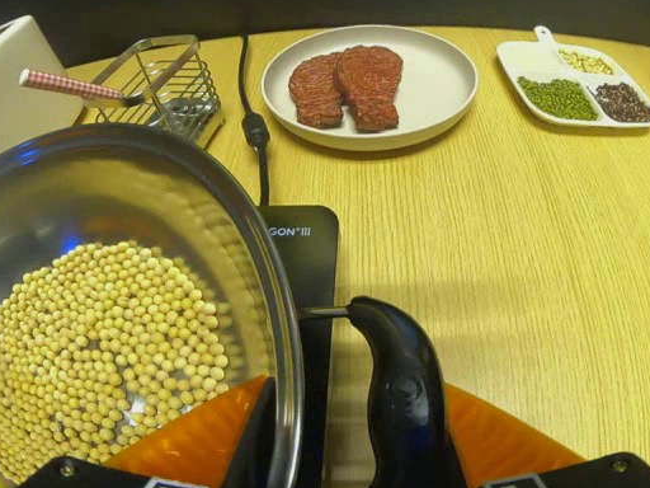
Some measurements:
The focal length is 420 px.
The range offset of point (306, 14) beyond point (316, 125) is 10.4 centimeters.
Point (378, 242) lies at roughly 24.8 centimeters from the camera.
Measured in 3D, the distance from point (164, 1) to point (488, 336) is 52.9 centimeters.
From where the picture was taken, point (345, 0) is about 39.6 centimeters away.
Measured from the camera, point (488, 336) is 20.3 centimeters away.
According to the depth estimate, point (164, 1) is 39.4 centimeters from the camera.
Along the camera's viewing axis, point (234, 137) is 34.0 centimeters out.
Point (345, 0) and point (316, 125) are 23.2 centimeters apart.
